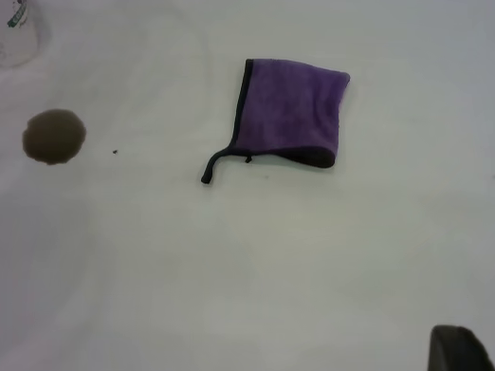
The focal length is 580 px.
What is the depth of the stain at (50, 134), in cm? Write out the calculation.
Physical size ≈ 5.8 cm
Edges: (28, 127), (81, 145)
Size in pixels = sqrt((81 - 28)^2 + (145 - 127)^2) = 56 px
Depth = focal length * physical size / size in pixels = 580 * 5.8 / 56 = 60.1 cm
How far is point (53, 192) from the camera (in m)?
0.54
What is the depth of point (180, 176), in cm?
55.4
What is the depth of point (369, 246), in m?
0.52
